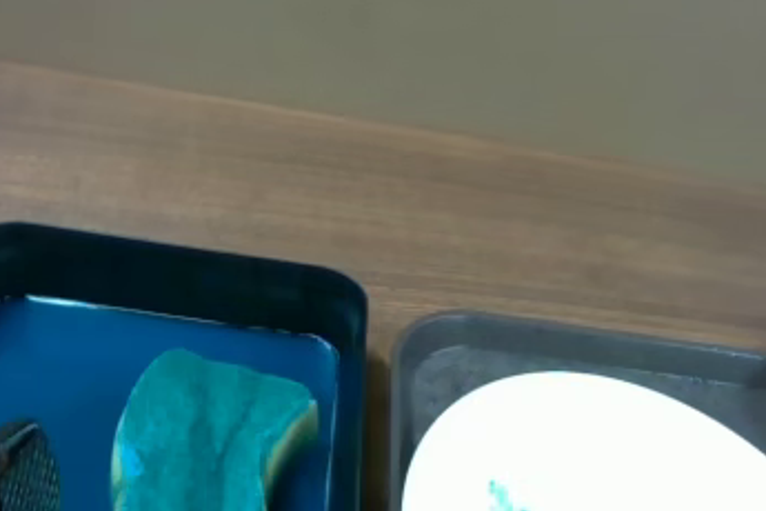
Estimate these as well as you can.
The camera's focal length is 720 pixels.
fingertip plane to the green sponge at pixel (216, 423) - 0.133 metres
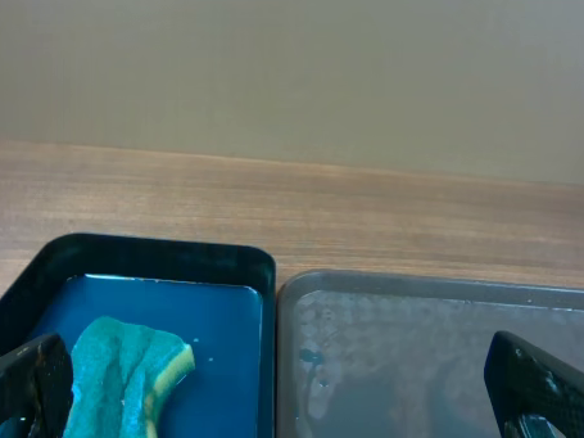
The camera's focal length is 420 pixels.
fingertip plane to the green sponge at pixel (134, 360) - 0.116 metres
